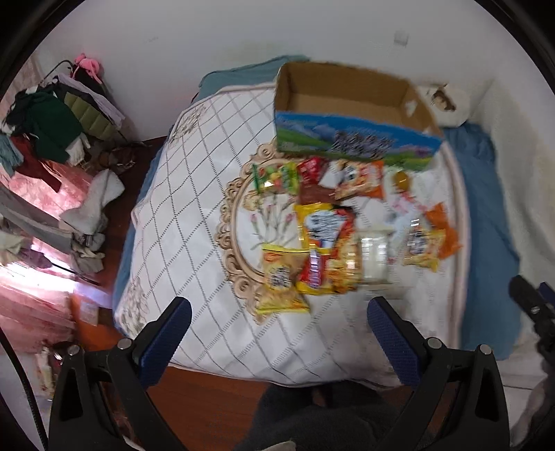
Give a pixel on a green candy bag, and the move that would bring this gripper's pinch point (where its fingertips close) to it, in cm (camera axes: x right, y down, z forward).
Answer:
(278, 177), offset (-0.4, -15.0, 28.1)

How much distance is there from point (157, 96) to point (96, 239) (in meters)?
1.277

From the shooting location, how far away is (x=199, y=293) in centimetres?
37.2

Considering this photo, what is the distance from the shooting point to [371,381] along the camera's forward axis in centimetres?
32.8

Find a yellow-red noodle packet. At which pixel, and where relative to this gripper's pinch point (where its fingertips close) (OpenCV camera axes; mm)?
(326, 243), offset (80, -21, 230)

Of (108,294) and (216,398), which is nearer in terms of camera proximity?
(216,398)

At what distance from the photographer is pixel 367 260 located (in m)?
0.346

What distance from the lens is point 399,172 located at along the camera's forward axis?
0.382 m

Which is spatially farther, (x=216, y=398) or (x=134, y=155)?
(x=134, y=155)

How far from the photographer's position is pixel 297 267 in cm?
36.3

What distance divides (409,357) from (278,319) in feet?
1.018

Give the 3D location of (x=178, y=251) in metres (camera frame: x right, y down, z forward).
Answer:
(-0.203, 0.032, 0.392)

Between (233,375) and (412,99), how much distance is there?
76.0 cm

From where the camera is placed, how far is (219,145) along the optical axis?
456 mm

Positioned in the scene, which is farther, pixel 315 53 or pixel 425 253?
pixel 315 53

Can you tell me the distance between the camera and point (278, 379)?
356 millimetres

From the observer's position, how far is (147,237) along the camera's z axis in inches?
16.05

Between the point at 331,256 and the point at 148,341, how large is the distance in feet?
1.050

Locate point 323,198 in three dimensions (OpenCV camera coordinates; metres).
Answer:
(0.083, -0.071, 0.397)
